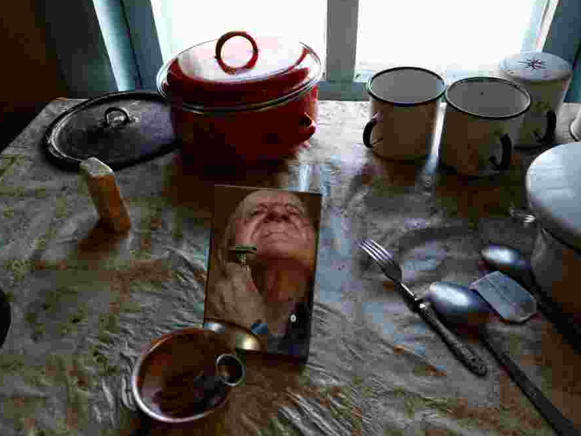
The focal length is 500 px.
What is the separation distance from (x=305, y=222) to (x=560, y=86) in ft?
1.56

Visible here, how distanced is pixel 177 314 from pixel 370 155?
0.43 metres

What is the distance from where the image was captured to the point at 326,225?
0.73 meters

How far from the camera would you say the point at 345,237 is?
704 millimetres

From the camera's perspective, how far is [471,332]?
0.57 m

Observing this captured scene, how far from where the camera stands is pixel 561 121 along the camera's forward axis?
2.91 ft

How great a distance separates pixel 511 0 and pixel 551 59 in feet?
1.47

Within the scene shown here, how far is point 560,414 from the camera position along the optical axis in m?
0.49

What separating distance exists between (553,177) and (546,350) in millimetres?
192

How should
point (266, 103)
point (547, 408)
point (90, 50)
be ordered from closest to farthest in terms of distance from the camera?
point (547, 408) < point (266, 103) < point (90, 50)

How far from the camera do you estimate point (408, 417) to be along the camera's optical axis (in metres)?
0.50

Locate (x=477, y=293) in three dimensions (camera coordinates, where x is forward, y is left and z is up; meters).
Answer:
(0.61, -0.23, -0.09)

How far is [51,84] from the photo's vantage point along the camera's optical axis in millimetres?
1238

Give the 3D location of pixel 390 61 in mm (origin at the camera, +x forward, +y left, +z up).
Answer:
(1267, -256, 401)

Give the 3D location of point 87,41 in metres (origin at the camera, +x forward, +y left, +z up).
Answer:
(1.12, 0.45, 0.39)

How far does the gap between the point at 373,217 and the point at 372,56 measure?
26.7 inches

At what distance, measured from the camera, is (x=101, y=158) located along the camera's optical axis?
0.83 m

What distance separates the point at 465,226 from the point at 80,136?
0.66 metres

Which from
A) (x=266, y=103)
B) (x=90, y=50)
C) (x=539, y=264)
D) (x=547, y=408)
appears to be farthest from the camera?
(x=90, y=50)

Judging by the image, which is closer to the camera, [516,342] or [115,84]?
[516,342]

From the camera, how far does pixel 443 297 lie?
59cm

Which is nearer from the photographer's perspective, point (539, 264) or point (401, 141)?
point (539, 264)
